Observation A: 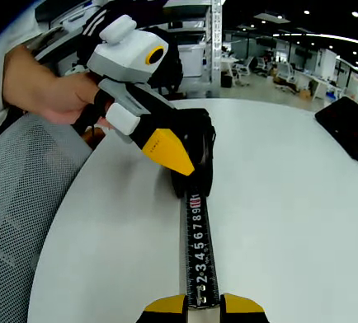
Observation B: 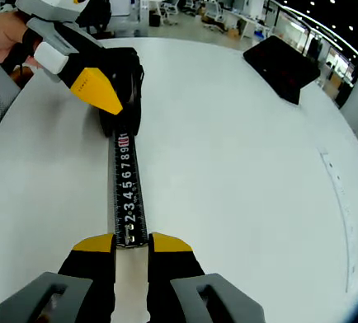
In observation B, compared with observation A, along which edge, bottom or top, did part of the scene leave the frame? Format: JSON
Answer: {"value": "top"}
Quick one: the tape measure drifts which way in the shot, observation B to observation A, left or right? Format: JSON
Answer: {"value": "right"}
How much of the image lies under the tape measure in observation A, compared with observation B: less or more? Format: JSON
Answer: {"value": "less"}
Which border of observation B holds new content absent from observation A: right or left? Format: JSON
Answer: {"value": "right"}
